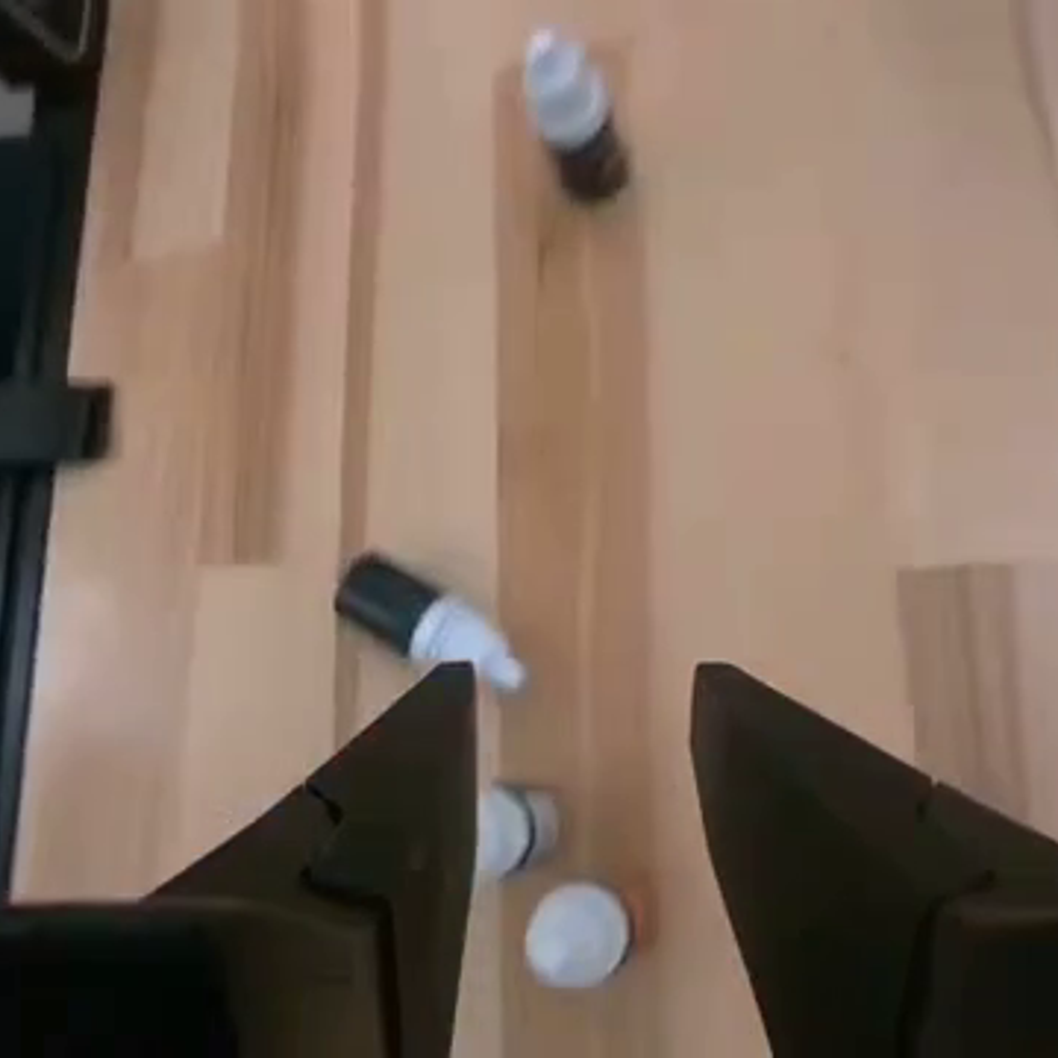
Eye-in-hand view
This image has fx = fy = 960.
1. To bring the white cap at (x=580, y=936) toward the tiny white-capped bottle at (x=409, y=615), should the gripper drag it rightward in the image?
no
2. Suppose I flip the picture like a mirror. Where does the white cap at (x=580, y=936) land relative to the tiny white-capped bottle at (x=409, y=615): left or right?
left
